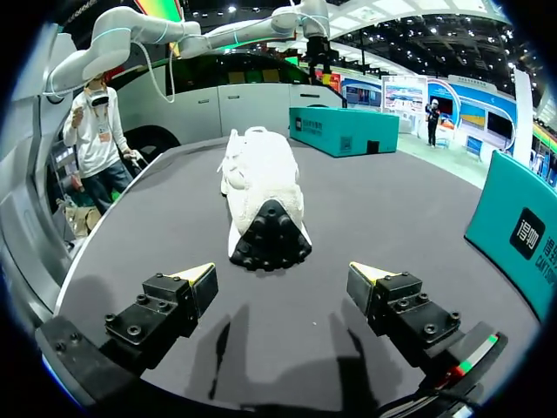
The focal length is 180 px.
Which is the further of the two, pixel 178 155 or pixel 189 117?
pixel 189 117

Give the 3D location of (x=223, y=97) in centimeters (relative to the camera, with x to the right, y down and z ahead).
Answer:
(-80.8, -141.1, 215.6)

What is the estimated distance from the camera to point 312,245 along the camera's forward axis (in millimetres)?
209

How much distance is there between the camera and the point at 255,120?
8.129 ft

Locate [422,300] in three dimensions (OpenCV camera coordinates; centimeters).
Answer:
(5.7, 4.1, 5.1)

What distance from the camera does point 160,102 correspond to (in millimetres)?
1855

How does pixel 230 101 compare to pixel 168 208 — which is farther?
pixel 230 101

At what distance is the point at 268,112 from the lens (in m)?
2.476

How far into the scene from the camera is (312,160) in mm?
487

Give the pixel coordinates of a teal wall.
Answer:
(522,226)

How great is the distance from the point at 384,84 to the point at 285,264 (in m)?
7.524

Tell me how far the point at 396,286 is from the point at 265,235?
11.4cm

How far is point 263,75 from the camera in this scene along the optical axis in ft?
7.293

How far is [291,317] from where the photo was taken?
0.431 ft

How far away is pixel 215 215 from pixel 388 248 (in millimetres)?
248

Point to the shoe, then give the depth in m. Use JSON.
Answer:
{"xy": [261, 191], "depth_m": 0.159}

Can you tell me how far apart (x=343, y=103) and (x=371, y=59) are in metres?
4.433

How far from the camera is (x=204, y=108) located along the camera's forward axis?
2147 mm
